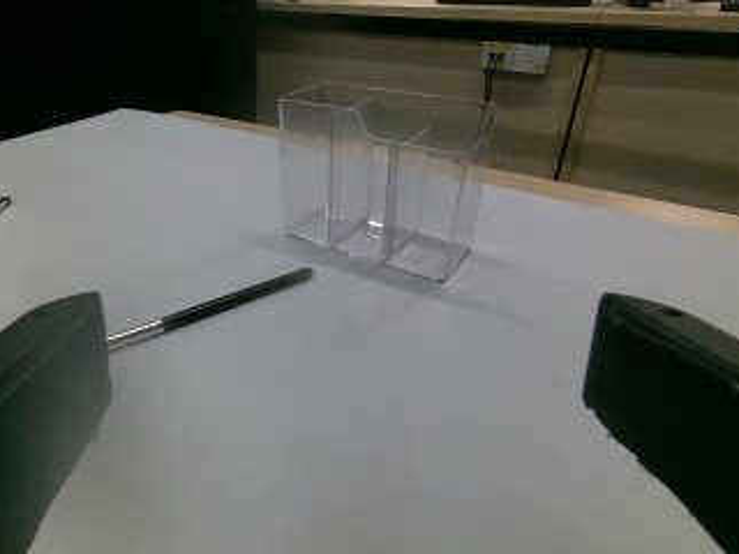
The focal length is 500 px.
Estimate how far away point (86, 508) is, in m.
0.19
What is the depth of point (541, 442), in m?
0.21
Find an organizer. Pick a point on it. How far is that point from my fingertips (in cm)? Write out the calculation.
Where the fingertips would meet: at (341, 304), depth ≈ 11.2 cm
Organizer: at (382, 146), depth ≈ 29.7 cm
Forward = object depth - fingertip depth = 29.7 - 11.2 = 18.5 cm
Right of the fingertips ≈ 3.9 cm
Down from the fingertips ≈ -8.2 cm
Total distance = √(forward² + right² + down²) = √(18.5² + 3.9² + (-8.2)²) = 20.6 cm
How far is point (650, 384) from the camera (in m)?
0.07
